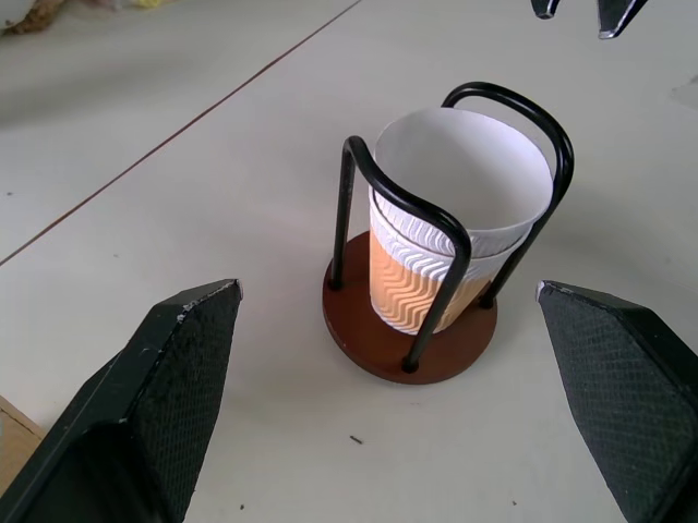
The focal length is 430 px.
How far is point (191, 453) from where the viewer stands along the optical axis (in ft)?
0.24

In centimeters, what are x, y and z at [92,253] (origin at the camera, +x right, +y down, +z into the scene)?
(-15.9, -0.6, 26.5)

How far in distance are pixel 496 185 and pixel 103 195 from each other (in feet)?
0.83

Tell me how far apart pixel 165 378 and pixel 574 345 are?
7.8cm

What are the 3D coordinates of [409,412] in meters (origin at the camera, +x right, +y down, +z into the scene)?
(0.032, 0.078, 0.224)

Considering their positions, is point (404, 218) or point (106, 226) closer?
point (404, 218)

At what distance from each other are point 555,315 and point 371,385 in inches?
5.88

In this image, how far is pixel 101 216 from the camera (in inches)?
11.03

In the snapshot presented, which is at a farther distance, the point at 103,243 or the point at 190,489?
the point at 103,243

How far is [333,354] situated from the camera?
23.9 centimetres

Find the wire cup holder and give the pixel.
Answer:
[409, 327]

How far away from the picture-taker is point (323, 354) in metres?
0.24

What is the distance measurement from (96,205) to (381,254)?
0.673ft

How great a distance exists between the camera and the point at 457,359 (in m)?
0.23

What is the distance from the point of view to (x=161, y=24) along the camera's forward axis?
413mm

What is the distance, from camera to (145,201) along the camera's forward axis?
0.29 m

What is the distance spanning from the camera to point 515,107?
17.7 cm
